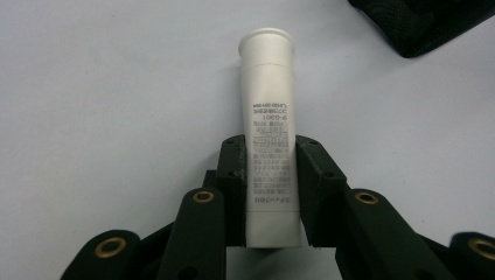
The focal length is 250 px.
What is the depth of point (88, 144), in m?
0.120
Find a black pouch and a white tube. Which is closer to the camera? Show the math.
Black pouch: at (419, 23), depth ≈ 12.4 cm
White tube: at (265, 46), depth ≈ 9.7 cm
Comparison: 9.7 < 12.4
Closer to the camera: white tube
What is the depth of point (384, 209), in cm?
6.3
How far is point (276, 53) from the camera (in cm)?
9.6
